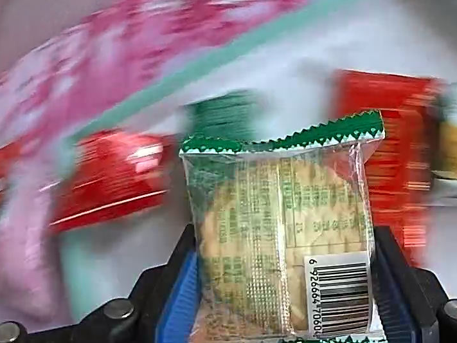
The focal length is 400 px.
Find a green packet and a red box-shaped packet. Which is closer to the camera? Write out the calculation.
Green packet: at (281, 217), depth ≈ 10.9 cm
Red box-shaped packet: at (117, 179), depth ≈ 19.0 cm
Comparison: 10.9 < 19.0
Closer: green packet
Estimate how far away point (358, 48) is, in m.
0.254
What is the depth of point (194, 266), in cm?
10.0
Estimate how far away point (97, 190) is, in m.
0.190
